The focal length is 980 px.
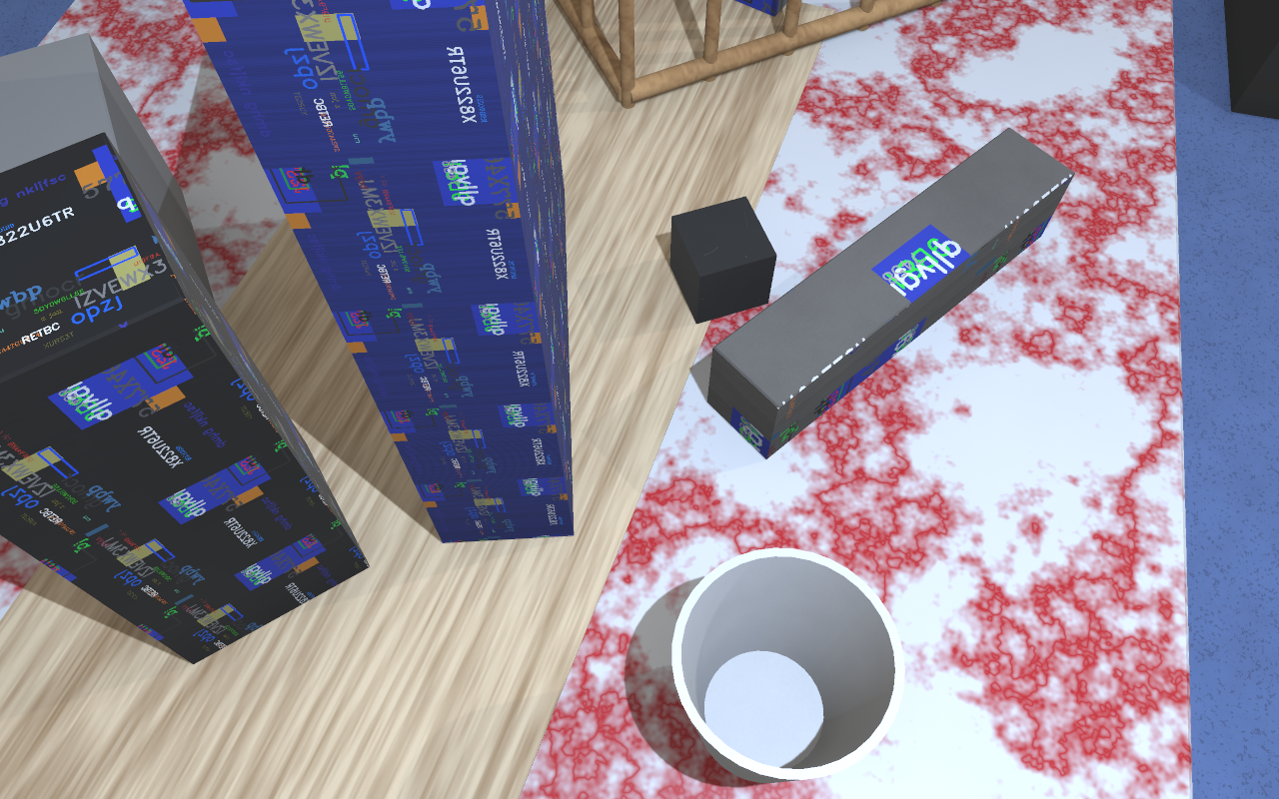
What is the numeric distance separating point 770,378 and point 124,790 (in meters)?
0.286

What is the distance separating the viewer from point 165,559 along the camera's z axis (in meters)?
0.318

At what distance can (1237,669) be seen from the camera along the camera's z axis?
98.3 cm

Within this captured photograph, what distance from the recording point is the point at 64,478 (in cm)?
26.4

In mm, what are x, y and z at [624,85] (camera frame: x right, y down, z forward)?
(-8, -166, 518)

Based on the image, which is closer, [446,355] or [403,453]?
[446,355]

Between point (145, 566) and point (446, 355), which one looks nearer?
point (446, 355)

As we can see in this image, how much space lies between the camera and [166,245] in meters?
0.268

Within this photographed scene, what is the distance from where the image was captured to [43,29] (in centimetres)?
147.2

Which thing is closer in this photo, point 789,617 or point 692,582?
point 789,617

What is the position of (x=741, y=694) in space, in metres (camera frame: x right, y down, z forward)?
(0.039, 0.112, 0.371)

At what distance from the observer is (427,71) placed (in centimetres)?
19.5

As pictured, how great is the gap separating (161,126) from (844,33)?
0.381 metres

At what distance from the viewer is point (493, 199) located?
0.228 meters

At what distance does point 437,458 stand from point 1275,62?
4.559ft

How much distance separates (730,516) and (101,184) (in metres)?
0.259

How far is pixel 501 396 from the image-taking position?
1.003ft

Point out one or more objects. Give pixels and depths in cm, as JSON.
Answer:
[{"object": "cube", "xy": [721, 259], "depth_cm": 43.4}]
